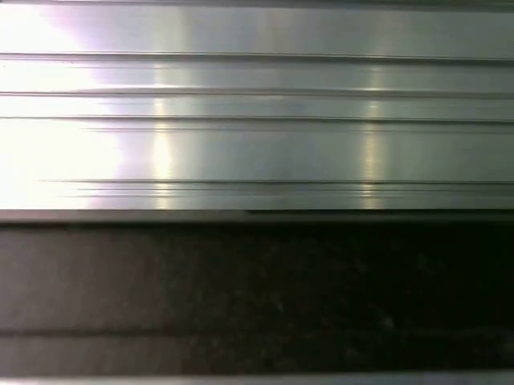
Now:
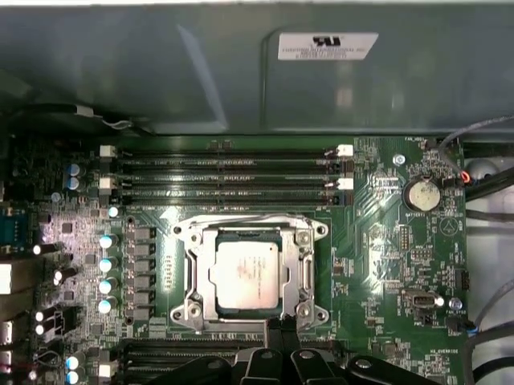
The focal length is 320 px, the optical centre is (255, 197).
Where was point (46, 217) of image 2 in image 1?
out of view
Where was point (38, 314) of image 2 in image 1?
out of view
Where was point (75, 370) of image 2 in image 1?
out of view
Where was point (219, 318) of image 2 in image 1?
out of view
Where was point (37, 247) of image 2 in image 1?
out of view
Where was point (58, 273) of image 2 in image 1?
out of view
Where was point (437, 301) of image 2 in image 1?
out of view
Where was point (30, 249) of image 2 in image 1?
out of view
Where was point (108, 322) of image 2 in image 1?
out of view
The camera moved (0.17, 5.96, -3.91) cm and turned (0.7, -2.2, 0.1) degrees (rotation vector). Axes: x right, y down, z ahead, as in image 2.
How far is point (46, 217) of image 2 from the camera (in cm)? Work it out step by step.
Match in image 1: out of view, so can't triangulate
Depth: about 21.1 cm
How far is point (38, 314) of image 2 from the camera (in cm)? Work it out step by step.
Match in image 1: out of view, so can't triangulate
Depth: about 19.8 cm
